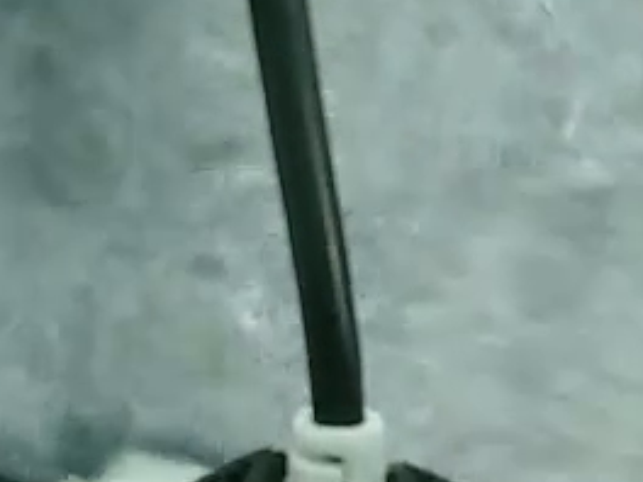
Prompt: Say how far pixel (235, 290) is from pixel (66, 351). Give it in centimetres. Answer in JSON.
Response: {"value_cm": 3.8}

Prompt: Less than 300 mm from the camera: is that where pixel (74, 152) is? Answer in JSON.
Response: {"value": true}

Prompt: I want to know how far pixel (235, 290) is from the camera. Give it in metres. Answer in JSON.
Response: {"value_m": 0.223}

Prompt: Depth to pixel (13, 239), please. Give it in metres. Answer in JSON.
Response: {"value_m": 0.228}

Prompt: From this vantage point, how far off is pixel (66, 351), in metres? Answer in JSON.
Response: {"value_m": 0.231}

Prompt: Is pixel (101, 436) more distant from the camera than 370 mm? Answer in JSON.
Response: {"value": false}

